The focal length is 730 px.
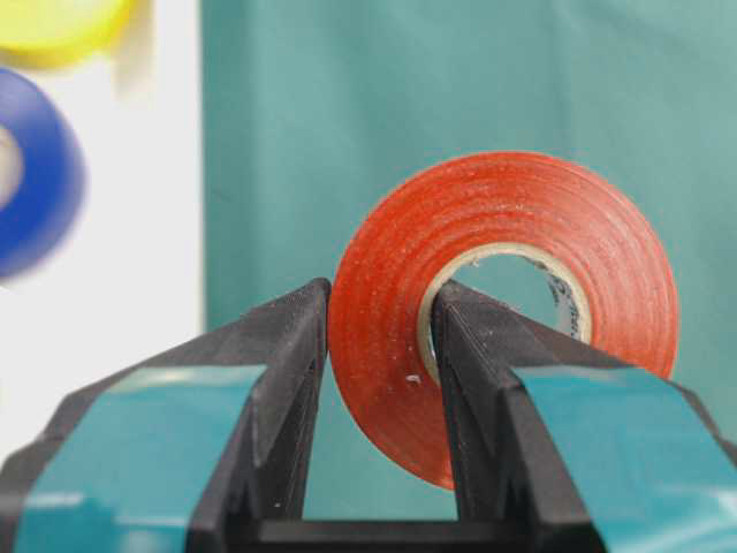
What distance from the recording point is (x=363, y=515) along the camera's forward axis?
24.1 cm

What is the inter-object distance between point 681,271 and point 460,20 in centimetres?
12.4

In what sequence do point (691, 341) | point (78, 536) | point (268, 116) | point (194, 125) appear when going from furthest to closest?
point (268, 116), point (691, 341), point (194, 125), point (78, 536)

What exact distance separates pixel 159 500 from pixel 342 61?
0.751 ft

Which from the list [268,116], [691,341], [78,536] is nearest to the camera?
[78,536]

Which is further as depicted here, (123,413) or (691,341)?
(691,341)

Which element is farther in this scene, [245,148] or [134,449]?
[245,148]

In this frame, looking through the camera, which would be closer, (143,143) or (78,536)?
(78,536)

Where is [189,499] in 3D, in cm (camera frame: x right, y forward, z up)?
(-1.7, 7.4, -2.3)

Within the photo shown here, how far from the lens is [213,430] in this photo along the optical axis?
84mm

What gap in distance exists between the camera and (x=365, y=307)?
142 millimetres

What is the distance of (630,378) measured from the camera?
0.281 ft

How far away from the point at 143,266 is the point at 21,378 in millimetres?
54

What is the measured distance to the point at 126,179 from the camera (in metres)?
0.265

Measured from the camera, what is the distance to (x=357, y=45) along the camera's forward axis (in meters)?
0.279

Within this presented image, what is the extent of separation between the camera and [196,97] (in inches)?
9.12

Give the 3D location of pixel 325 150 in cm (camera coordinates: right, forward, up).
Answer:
(-1.2, 26.9, 4.5)

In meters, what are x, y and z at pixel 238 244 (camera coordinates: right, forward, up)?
(-0.042, 0.261, 0.010)

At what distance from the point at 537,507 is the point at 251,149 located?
0.220m

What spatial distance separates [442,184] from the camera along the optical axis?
5.47 inches

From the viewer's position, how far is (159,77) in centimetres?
27.4

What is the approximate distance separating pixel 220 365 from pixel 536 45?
217mm

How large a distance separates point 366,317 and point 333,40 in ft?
0.553
